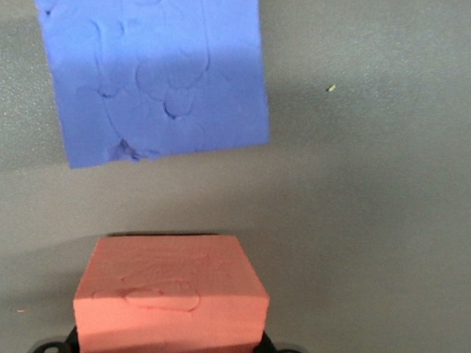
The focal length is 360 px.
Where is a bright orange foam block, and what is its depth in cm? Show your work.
Location: (171, 308)
Endpoints: (76, 325), (263, 325)
Size in pixels = 263 - 76 = 187 px
Physical size ≈ 6.2 cm
Depth = focal length · physical size / size in pixels = 360 · 6.2 / 187 = 11.9 cm
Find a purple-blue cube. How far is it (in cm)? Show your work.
Location: (155, 48)
Endpoints: (50, 68), (261, 49)
Size in pixels = √((261 - 50)² + (68 - 49)²) = 212 px
Physical size ≈ 6.0 cm
Depth = focal length · physical size / size in pixels = 360 · 6.0 / 212 = 10.2 cm
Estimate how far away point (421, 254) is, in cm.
19.3
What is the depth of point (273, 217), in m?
0.180
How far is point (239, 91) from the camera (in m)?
0.107
